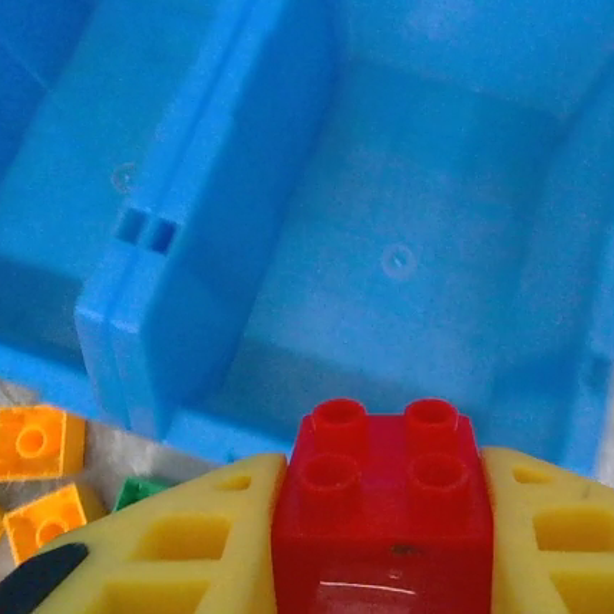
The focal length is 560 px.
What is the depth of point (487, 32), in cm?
27.6
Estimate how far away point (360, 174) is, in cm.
30.1
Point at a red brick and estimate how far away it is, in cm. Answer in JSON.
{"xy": [383, 494], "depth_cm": 7.8}
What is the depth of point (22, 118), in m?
0.296
